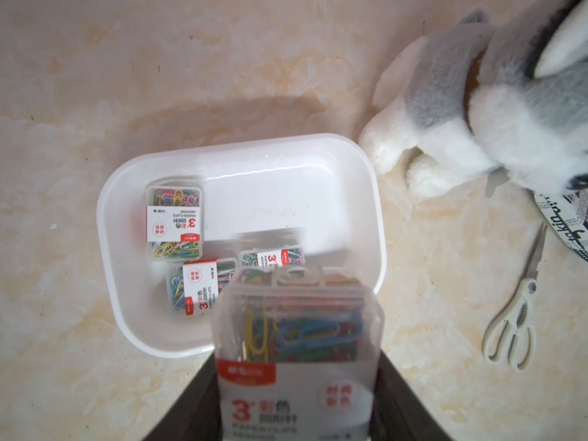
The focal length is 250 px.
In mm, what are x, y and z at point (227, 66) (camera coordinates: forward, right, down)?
(274, -73, -160)

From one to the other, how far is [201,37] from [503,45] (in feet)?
0.893

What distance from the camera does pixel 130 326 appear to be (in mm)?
209

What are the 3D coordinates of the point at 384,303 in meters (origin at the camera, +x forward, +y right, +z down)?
(0.318, 0.117, 0.100)

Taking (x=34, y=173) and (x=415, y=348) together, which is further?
(x=415, y=348)

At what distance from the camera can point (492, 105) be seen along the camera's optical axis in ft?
0.534

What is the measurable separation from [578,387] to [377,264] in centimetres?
42.5

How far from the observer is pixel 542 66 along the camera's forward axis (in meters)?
0.131

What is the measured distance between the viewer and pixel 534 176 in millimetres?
170

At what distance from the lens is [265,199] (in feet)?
0.928

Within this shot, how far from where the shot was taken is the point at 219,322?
0.071 m

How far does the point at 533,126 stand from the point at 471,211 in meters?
0.217

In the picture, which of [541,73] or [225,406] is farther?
[541,73]

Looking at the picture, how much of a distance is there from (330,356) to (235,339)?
0.088 ft

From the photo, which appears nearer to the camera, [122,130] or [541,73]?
[541,73]

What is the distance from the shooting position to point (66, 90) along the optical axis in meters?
0.249

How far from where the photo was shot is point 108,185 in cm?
20.1
